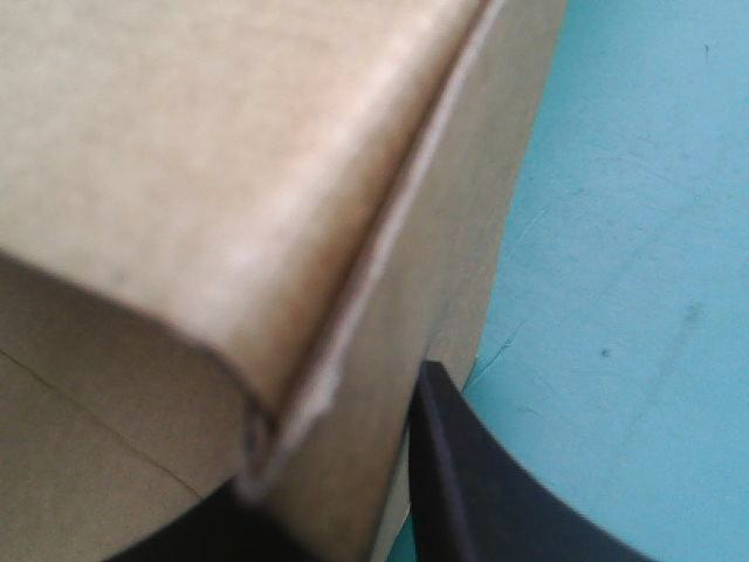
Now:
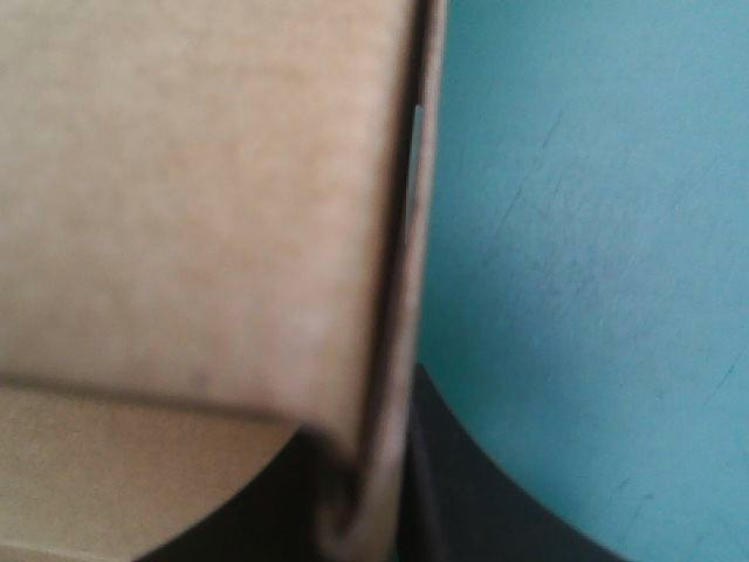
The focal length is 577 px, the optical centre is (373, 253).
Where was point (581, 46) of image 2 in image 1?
out of view
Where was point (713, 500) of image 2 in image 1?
hidden
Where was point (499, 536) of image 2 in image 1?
on the gripper
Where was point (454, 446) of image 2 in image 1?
on the gripper
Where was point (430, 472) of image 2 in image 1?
on the gripper
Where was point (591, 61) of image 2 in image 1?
out of view
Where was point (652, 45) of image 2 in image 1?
out of view
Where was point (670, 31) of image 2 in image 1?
out of view
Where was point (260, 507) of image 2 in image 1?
on the gripper
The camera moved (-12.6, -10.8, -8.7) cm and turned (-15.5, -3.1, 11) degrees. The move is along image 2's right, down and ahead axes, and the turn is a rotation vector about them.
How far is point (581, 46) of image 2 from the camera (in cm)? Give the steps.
Match in image 1: out of view, so can't triangulate
Depth ≈ 35.4 cm
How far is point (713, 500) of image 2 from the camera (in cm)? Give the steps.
Match in image 1: hidden, so can't triangulate
Depth ≈ 30.2 cm
